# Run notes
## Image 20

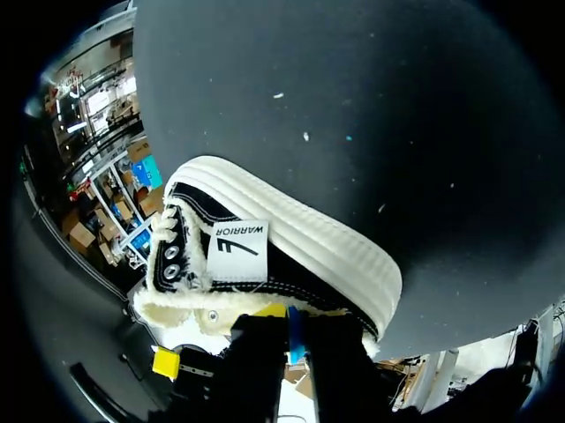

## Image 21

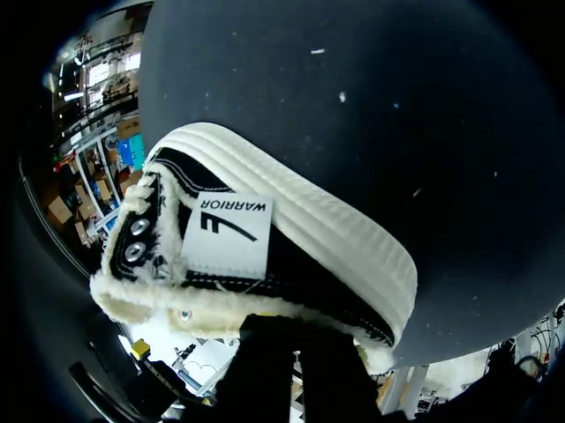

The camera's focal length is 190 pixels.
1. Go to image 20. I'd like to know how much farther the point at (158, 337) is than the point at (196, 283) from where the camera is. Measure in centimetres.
240.6 centimetres
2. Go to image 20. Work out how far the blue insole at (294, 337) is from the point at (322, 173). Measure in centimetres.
8.0 centimetres
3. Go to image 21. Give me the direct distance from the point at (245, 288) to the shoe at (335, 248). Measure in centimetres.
3.7 centimetres
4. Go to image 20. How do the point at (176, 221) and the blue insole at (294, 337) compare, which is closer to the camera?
the blue insole at (294, 337)
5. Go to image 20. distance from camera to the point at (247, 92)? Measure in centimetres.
8.5 centimetres
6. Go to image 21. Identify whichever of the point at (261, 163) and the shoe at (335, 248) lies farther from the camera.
the point at (261, 163)
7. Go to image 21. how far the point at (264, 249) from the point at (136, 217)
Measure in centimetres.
7.6 centimetres
